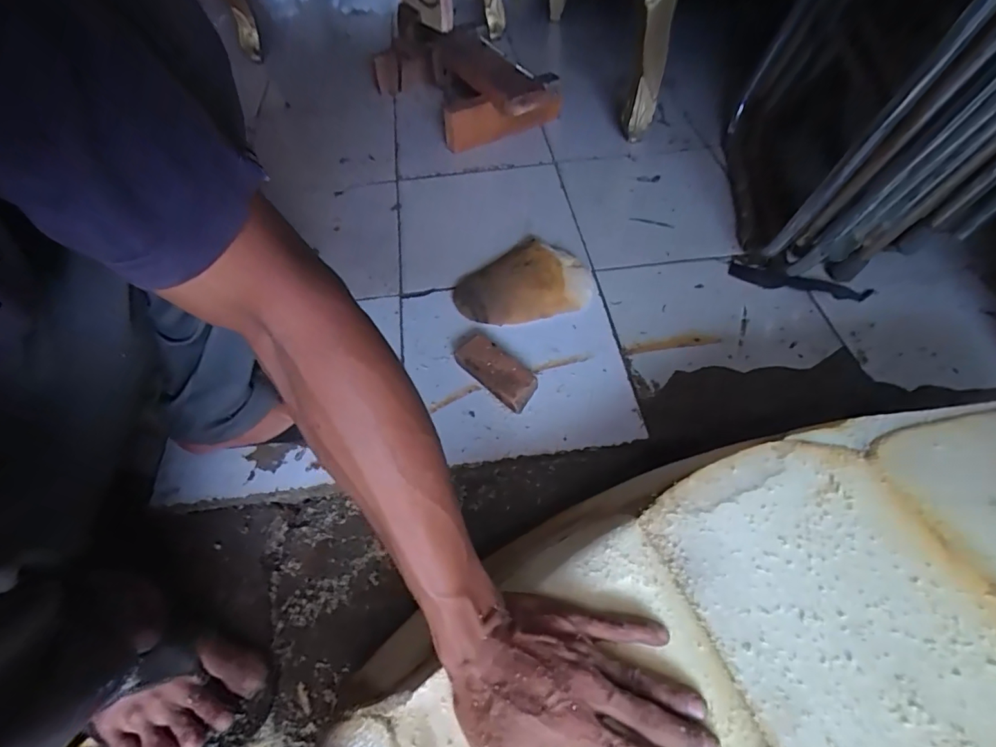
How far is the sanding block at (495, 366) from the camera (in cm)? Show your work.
Opposite edges: (459, 338), (531, 398)
True size ≈ 12.1 cm
Size in the image = √((531 − 459)² + (398 − 338)²) = 94 px
Focal length ≈ 500 px
Depth = focal length × true size ÷ size in the image = 500 × 12.1 ÷ 94 = 64.4 cm
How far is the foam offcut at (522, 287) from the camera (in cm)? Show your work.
Opposite edges: (454, 304), (588, 269)
True size ≈ 20.4 cm
Size in the image = √((588 − 454)² + (304 − 269)²) = 138 px
Depth = focal length × true size ÷ size in the image = 500 × 20.4 ÷ 138 = 73.9 cm
